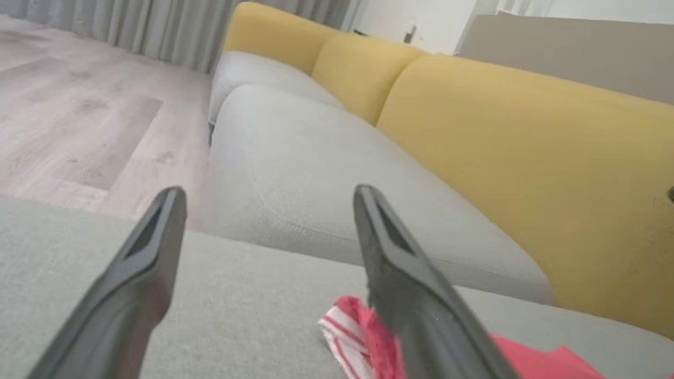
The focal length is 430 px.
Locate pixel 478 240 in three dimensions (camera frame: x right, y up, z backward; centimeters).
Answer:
(23.3, -8.5, -76.7)

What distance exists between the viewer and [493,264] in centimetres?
73.1

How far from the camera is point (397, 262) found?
0.273 ft

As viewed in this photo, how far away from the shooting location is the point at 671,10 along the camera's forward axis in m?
1.391

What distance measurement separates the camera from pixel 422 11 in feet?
7.543

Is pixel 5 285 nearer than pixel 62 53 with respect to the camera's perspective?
Yes

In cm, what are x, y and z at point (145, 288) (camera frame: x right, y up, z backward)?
(-3.4, -1.8, -7.2)

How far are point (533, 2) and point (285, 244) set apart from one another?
1775 mm

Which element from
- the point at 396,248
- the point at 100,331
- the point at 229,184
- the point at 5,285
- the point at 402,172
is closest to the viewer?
the point at 100,331

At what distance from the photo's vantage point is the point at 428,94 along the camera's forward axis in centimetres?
143.8

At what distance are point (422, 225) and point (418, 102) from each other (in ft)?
2.753

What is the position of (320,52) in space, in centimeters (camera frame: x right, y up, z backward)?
(-10.9, 89.4, -273.9)

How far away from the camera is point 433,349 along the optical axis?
0.071m

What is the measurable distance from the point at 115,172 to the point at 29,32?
7.311 feet

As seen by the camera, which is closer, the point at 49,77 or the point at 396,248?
the point at 396,248

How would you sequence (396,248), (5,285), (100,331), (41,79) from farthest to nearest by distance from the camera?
(41,79) → (5,285) → (396,248) → (100,331)

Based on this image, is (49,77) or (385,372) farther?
(49,77)

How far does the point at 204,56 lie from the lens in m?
3.402

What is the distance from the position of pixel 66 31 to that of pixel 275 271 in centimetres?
363.3

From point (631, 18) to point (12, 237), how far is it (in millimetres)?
1830

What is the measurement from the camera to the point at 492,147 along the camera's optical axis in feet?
3.579

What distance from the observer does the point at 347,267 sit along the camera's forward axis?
46.2cm

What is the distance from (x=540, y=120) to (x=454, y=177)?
0.269 metres
